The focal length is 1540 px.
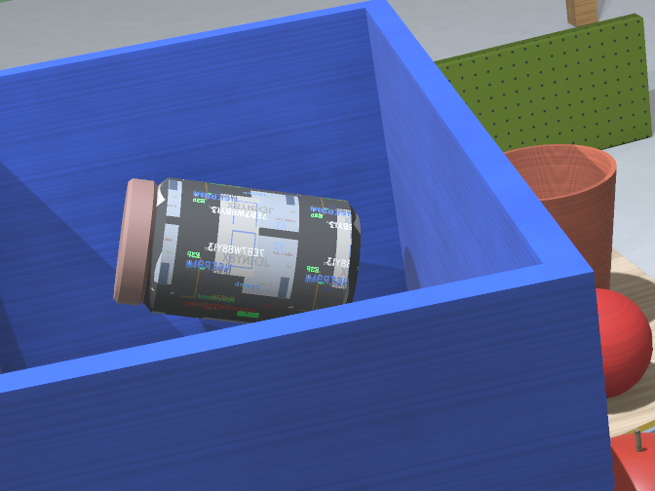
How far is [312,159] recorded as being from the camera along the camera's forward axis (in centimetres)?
84.6

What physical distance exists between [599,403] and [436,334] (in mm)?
62

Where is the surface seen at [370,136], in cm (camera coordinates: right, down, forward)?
(2.4, -6.0, 84.6)

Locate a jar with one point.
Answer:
[234,251]

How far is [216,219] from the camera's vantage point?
2.547 feet

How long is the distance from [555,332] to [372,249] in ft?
1.268

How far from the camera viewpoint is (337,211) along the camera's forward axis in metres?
0.796

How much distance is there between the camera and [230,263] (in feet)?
2.539

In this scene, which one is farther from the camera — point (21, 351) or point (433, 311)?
point (21, 351)

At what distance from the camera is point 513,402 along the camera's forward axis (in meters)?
0.496

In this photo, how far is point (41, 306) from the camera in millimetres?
857

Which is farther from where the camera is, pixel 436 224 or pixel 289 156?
pixel 289 156

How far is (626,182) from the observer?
2897mm

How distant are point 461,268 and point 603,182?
22.3cm

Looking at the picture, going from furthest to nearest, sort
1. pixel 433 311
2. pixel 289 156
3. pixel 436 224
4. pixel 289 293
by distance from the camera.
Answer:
pixel 289 156 > pixel 289 293 > pixel 436 224 > pixel 433 311

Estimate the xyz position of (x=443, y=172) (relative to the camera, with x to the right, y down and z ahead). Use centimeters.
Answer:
(5.0, -3.1, 66.2)

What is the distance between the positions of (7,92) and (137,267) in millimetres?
123

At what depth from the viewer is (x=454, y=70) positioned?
291.5cm
